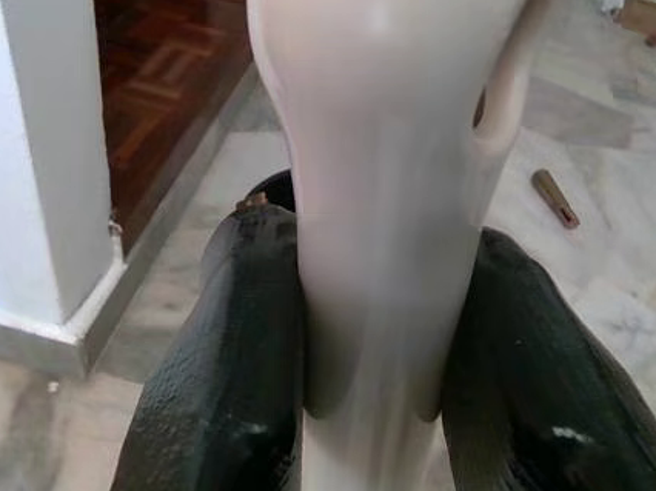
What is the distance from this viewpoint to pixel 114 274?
87.2 cm

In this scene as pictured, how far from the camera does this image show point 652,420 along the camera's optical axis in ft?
0.205

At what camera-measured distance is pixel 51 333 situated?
2.659ft

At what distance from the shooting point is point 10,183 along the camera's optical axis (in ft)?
2.066

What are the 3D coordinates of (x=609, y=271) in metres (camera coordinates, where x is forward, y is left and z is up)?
(1.172, -0.523, -0.048)

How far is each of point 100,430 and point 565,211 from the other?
0.929 meters

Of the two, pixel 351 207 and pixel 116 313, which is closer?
pixel 351 207

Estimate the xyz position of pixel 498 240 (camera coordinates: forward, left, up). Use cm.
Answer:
(8.1, -2.2, 0.1)

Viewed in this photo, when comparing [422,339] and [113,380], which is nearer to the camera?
[422,339]

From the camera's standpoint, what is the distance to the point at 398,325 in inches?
2.83

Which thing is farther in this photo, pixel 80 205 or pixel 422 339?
pixel 80 205

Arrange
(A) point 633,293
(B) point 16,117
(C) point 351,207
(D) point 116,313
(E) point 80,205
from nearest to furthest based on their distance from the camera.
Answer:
(C) point 351,207 → (B) point 16,117 → (E) point 80,205 → (D) point 116,313 → (A) point 633,293

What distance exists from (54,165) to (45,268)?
0.138 m

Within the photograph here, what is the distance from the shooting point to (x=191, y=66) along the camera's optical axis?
1119mm

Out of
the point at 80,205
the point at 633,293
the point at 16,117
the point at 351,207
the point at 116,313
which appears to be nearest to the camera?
the point at 351,207

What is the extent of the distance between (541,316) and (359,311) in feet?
0.064

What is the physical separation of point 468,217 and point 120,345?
0.904 m

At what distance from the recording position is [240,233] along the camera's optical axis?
0.265 ft

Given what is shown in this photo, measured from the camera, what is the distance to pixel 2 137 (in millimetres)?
587

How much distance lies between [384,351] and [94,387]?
864 mm

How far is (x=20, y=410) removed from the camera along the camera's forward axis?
822 millimetres

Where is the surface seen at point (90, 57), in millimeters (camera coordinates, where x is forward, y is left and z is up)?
(649, 253, 200)
